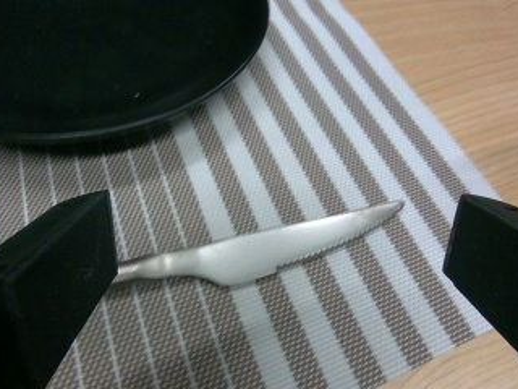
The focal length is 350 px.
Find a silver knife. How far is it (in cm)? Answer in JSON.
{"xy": [261, 252], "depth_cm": 15.5}
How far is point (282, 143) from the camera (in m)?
0.191
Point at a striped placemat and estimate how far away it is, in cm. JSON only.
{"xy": [326, 146], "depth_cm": 19.2}
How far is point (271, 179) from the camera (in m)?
0.179
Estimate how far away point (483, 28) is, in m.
0.263
